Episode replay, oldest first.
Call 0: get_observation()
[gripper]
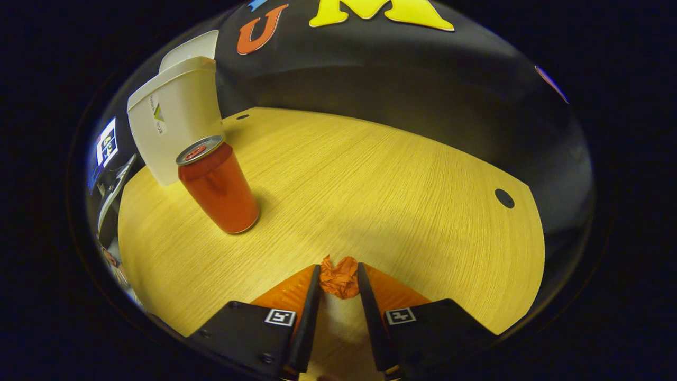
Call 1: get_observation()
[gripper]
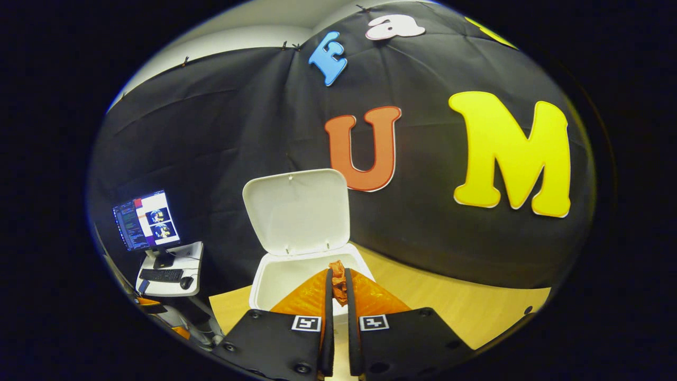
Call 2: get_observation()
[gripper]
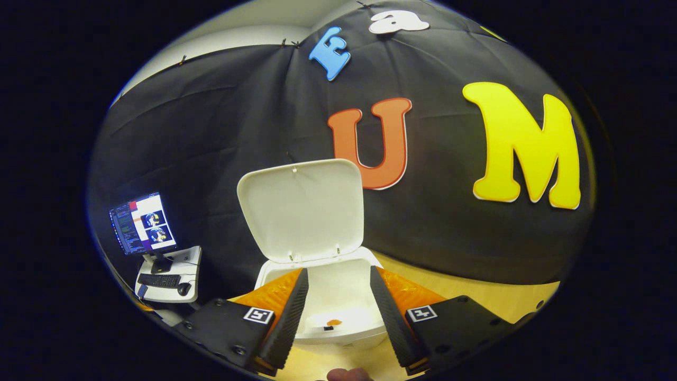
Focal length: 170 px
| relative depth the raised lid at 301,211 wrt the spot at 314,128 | -15.3 in |
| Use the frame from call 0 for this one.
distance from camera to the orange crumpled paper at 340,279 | 5.0 in |
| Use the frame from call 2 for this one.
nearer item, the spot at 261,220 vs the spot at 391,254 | the spot at 261,220 |
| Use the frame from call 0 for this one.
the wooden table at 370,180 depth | 9.0 in |
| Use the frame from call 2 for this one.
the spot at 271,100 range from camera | 28.1 in |
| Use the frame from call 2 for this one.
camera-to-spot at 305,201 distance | 9.9 in |
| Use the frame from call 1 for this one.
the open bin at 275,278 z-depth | 12.4 in |
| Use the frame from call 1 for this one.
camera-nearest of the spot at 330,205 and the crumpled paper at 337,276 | the crumpled paper at 337,276 |
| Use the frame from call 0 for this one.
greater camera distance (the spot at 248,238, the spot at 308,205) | the spot at 308,205 |
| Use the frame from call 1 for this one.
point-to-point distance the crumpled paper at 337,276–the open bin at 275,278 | 10.7 in |
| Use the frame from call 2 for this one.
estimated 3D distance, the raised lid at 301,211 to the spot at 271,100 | 31.9 in |
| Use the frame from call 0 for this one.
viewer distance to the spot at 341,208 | 7.6 in |
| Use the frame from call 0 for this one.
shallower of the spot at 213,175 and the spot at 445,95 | the spot at 213,175 |
